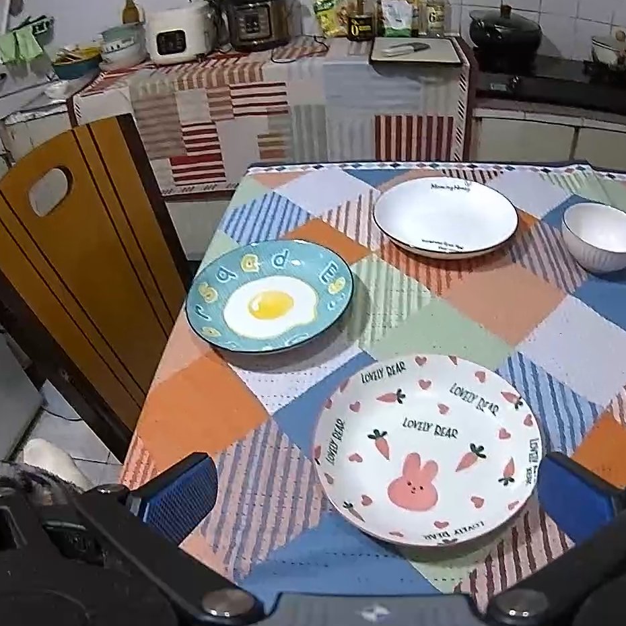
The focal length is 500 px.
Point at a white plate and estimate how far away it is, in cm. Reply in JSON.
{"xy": [438, 217], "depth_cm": 71.0}
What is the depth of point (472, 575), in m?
0.363
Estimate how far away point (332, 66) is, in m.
1.335
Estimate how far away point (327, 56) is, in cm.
137.0
